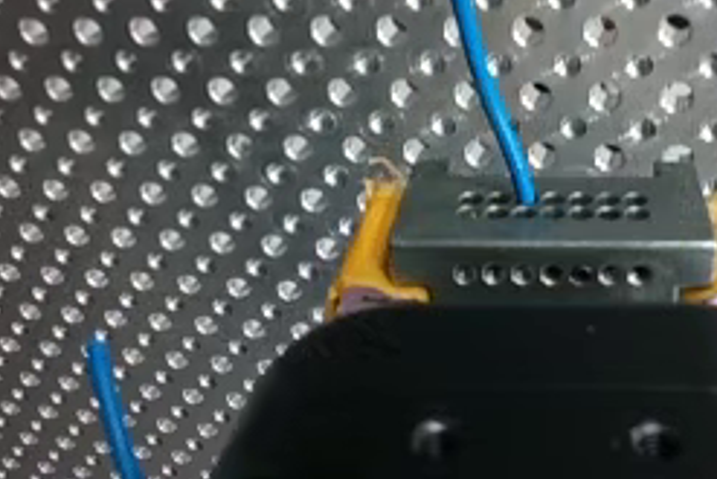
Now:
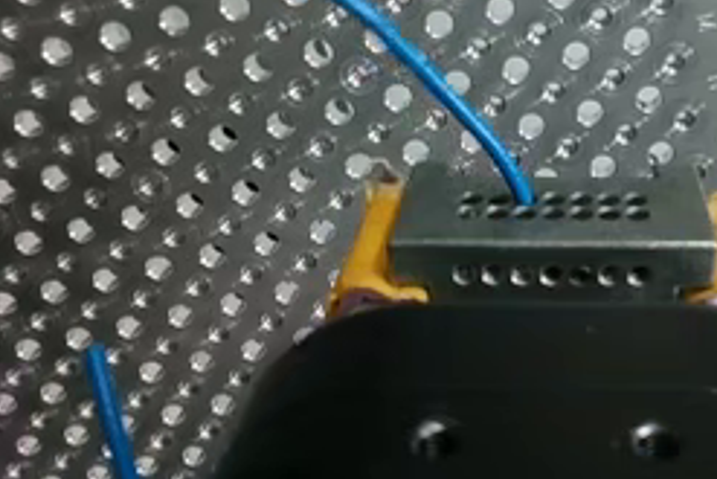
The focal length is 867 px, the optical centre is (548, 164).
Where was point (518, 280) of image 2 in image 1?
moved
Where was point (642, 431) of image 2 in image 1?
on the gripper
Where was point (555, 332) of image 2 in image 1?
on the gripper
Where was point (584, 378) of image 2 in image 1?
on the gripper
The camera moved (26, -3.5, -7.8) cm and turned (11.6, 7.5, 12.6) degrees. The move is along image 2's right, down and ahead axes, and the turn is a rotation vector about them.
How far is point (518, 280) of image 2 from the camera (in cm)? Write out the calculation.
Match in image 1: it moved, so can't triangulate
Depth ≈ 11.9 cm
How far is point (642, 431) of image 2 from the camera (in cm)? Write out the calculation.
Match in image 1: it moves with the camera, so can't triangulate
Depth ≈ 7.4 cm
